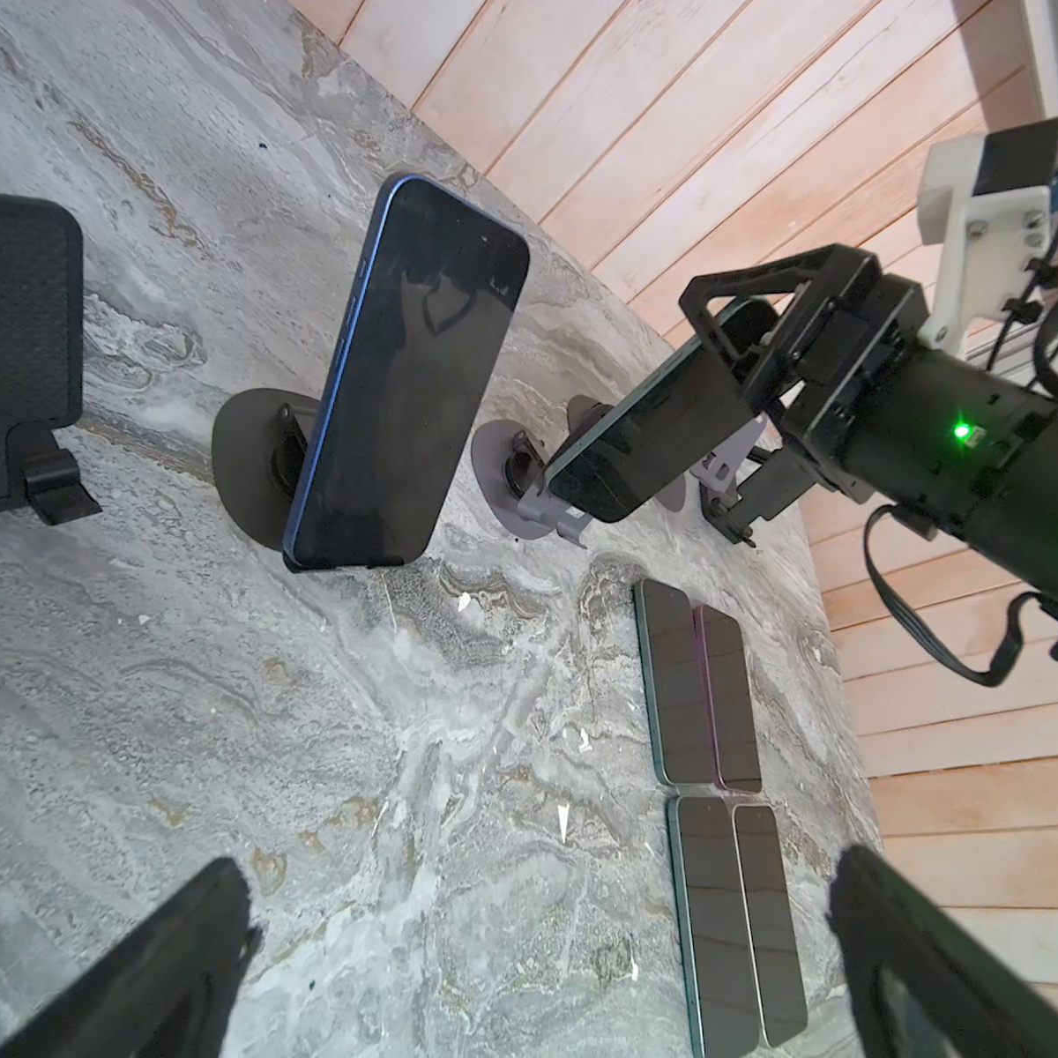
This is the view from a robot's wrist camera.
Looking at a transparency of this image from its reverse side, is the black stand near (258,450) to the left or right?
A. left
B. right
B.
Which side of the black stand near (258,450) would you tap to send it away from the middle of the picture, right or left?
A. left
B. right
B.
